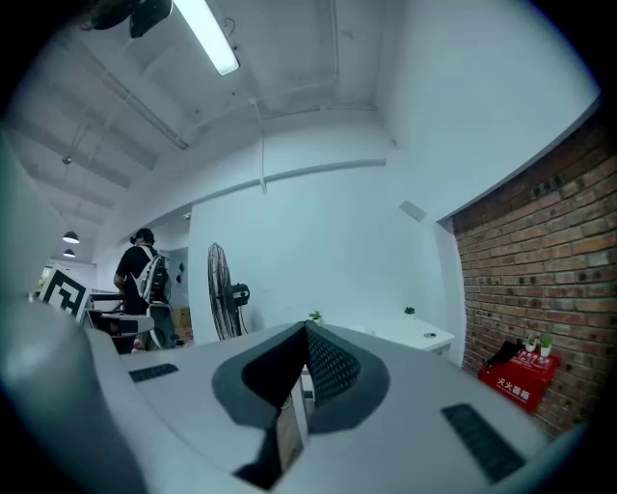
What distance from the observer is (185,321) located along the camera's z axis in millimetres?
1403

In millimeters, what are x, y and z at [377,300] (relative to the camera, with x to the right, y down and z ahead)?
(529, 394, 1037)

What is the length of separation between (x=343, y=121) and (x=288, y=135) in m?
0.637

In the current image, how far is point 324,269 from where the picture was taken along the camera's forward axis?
1.137m

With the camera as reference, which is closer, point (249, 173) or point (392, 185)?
point (392, 185)

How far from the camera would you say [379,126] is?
4.021ft

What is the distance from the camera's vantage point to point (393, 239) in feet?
3.597

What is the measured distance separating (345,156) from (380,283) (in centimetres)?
116.4

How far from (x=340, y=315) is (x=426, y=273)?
0.791 metres

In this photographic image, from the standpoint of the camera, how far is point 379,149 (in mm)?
1183

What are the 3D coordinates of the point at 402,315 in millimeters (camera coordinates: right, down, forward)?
(664, 471, 883)

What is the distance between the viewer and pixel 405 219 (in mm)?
1107

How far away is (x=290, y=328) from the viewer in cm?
9.8

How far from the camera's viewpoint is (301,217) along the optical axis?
1.236 metres

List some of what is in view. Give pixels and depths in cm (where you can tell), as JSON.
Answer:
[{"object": "fan", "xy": [223, 303], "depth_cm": 87.7}, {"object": "brick wall", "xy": [525, 252]}, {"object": "red box", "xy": [521, 377]}, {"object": "table", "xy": [420, 336], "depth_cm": 54.5}]

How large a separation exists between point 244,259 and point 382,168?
61.05 inches

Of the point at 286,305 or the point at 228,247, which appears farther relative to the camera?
the point at 228,247
